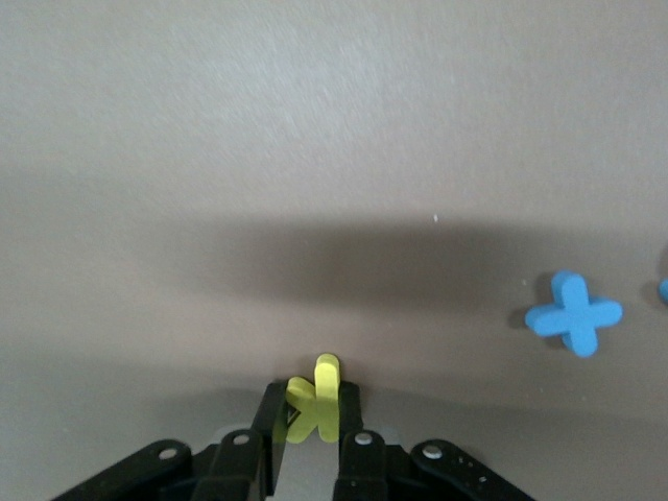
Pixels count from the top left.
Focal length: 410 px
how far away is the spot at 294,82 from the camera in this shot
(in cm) approximately 13.8 centimetres
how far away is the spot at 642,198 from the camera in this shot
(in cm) approximately 13.8 centimetres
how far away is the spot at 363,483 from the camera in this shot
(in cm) approximately 9.1 centimetres
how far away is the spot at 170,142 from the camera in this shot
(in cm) approximately 14.5 centimetres
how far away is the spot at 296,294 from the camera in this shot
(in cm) approximately 15.3 centimetres
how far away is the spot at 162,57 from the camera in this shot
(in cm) approximately 13.9 centimetres
